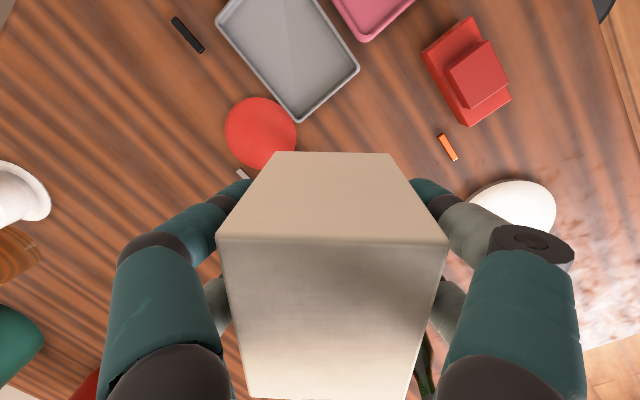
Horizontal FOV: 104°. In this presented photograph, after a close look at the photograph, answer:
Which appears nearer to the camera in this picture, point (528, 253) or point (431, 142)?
point (528, 253)

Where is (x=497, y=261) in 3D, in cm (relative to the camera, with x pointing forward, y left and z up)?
(6.2, -4.4, -1.5)

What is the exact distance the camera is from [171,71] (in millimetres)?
372

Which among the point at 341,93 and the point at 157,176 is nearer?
the point at 341,93

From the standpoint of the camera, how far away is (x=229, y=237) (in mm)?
74

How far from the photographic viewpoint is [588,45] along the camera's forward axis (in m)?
0.333

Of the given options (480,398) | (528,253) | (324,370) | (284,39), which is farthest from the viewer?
(284,39)

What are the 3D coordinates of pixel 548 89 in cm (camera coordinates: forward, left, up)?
(35.7, -32.4, 15.7)

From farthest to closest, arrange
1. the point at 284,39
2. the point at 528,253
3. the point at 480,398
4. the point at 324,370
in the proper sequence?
the point at 284,39
the point at 324,370
the point at 528,253
the point at 480,398

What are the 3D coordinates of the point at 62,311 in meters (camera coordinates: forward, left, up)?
(0.624, 0.638, -0.276)

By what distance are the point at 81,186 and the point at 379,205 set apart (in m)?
0.595

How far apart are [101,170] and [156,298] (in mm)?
538

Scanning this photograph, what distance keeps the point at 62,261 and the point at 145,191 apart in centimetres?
29.7

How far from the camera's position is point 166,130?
0.411 meters

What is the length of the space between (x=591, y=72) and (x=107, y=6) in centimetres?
66.6

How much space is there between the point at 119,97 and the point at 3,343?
0.682 metres

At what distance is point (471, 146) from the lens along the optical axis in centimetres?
39.8

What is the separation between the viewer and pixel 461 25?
302 mm

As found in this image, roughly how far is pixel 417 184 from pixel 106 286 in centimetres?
73.8

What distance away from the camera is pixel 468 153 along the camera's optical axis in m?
0.403

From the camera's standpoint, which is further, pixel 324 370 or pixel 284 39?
pixel 284 39

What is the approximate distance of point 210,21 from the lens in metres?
0.342

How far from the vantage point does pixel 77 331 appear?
65.6 centimetres
